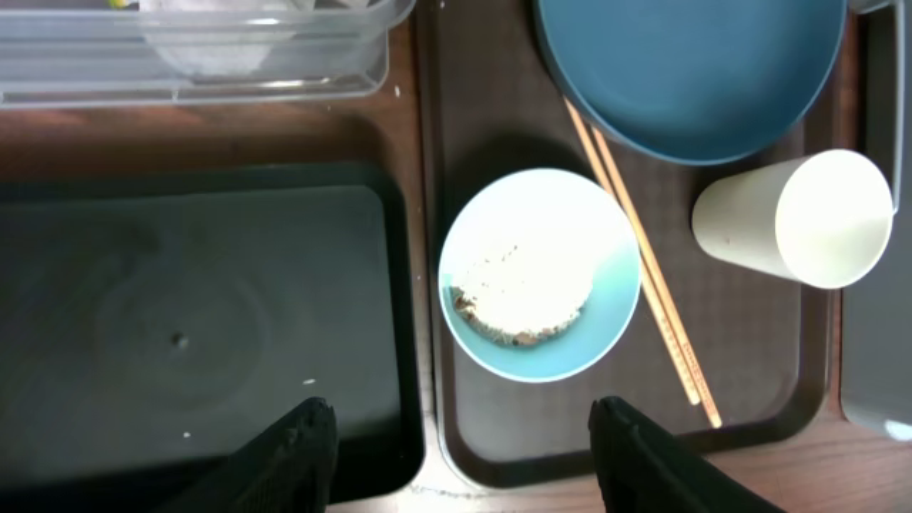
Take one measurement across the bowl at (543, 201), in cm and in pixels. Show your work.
Real size: about 12.0 cm
Opposite edges: (538, 168), (538, 381)
Size in the image = 381 - 168 = 213 px
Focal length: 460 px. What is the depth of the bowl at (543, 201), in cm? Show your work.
Depth = focal length * real size / size in the image = 460 * 12.0 / 213 = 25.9 cm
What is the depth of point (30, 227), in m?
0.248
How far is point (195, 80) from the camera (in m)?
0.257
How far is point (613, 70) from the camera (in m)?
0.306
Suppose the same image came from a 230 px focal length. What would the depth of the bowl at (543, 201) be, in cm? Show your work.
Depth = focal length * real size / size in the image = 230 * 12.0 / 213 = 13.0 cm
